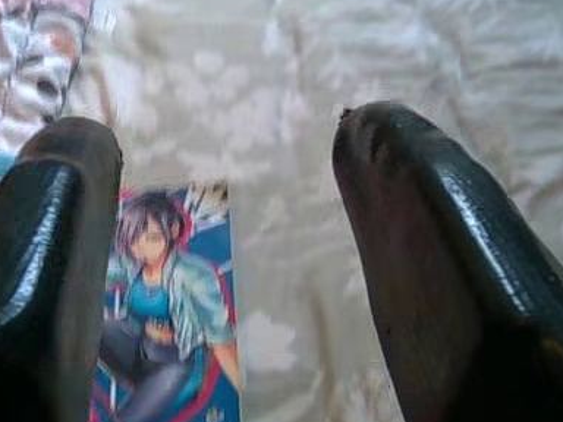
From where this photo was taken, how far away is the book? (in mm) 350 mm
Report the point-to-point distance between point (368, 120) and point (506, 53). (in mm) 500 mm
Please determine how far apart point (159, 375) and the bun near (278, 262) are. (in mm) I can't tell, because I don't see any bun.
